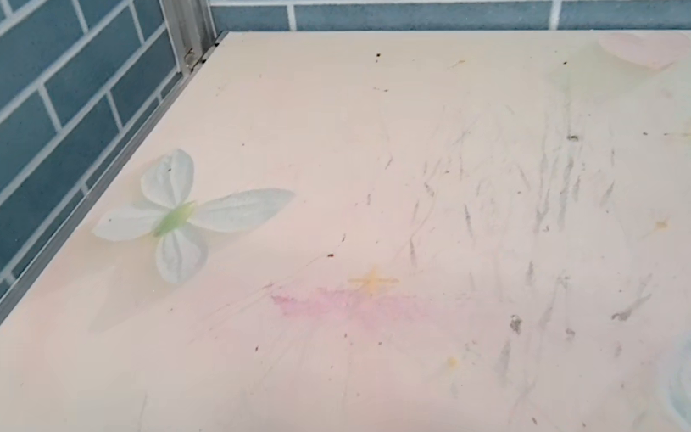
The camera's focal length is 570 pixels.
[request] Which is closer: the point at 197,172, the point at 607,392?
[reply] point at 607,392
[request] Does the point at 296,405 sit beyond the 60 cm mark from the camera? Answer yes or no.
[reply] no
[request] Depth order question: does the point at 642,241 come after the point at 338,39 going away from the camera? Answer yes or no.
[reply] no
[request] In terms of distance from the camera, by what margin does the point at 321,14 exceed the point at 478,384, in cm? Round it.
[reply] 28
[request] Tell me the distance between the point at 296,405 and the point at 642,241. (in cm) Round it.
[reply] 18
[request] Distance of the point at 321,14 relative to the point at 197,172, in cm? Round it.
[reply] 23
